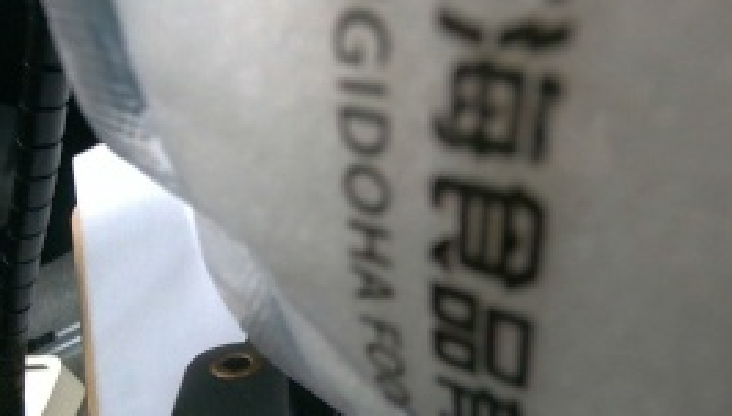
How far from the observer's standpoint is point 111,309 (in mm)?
285

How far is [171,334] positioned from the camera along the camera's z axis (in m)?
0.26

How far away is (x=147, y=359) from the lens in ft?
0.84

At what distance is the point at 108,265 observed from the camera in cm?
30.8

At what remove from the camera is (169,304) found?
275mm

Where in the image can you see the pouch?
(584, 185)

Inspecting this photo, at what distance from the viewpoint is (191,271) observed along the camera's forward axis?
11.30 inches

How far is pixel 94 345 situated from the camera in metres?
0.27

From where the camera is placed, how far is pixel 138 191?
0.34 meters
